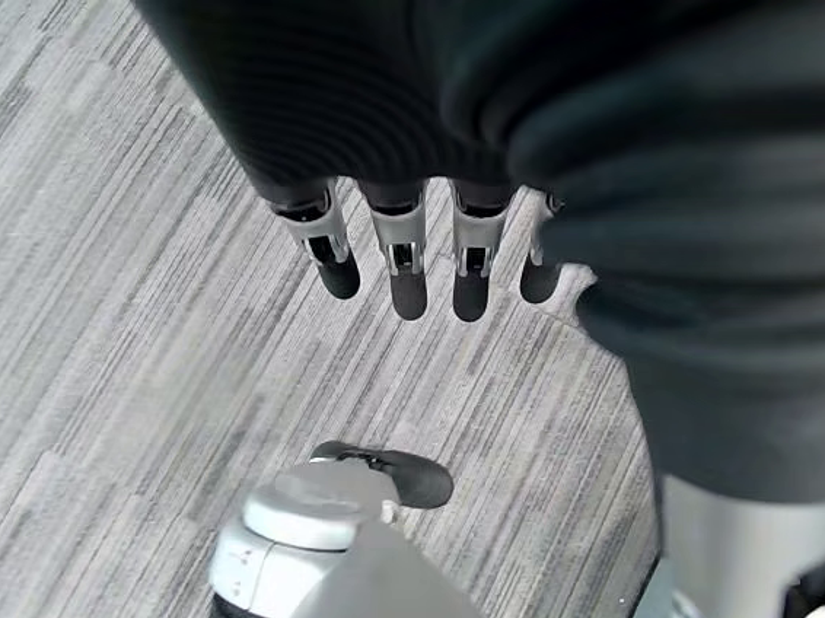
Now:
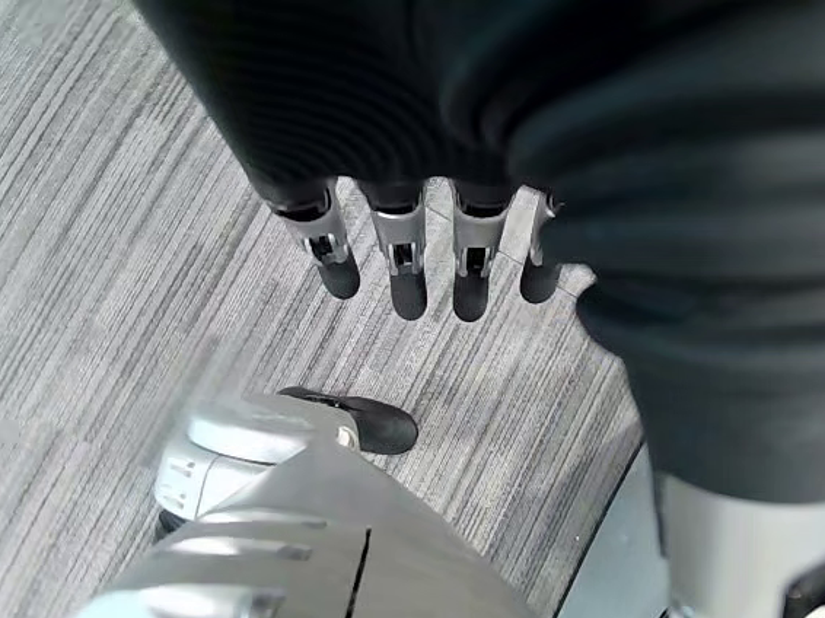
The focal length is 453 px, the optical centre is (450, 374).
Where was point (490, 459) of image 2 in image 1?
[527, 515]
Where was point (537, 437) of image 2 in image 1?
[576, 492]
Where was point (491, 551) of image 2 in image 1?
[530, 612]
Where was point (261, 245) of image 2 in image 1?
[305, 306]
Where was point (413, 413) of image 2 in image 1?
[448, 466]
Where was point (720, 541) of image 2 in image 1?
on the gripper
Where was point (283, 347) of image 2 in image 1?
[323, 402]
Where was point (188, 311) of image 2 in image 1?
[236, 369]
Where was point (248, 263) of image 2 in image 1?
[292, 322]
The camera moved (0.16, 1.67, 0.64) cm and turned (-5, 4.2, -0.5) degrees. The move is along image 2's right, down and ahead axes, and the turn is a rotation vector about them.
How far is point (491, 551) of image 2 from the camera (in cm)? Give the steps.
In image 1: (530, 612)
Lens distortion: small
With the camera's turn undone = (530, 612) rotated by (5, -4.2, 0.5) degrees = (492, 562)
Disparity in y = 562 - 551 = 11 px
Pixels from centre = 562 - 374 = 188 px
Depth = (focal length * move down - pixels from centre * move ahead) / disparity = (453 * 1.67 - 188 * 0.64) / 11 = (756.51 - 120.32) / 11 = 636.19 / 11 = 57.8 cm
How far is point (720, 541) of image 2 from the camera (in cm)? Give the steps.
In image 1: it moves with the camera, so can't triangulate
Estimated depth ~ 7.4 cm
